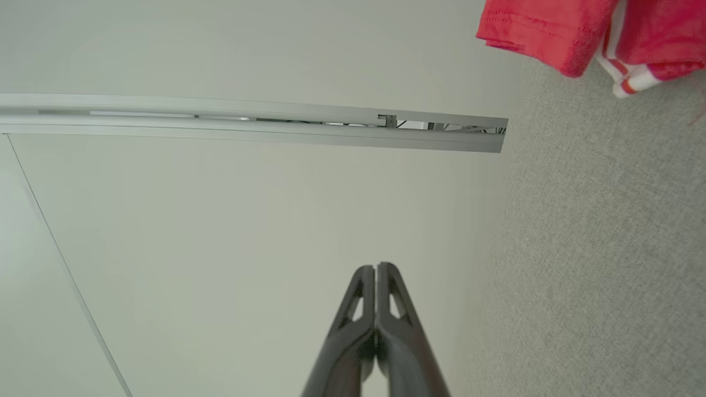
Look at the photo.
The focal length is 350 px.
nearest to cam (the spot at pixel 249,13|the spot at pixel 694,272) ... The spot at pixel 694,272
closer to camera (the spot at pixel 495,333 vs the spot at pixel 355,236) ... The spot at pixel 495,333
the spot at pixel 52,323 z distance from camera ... 91.3 centimeters
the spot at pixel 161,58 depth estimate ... 67.1 centimeters
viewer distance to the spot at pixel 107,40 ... 66.2 centimeters
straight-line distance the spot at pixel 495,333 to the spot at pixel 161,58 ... 70.6 centimeters
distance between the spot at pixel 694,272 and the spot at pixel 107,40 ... 83.9 centimeters
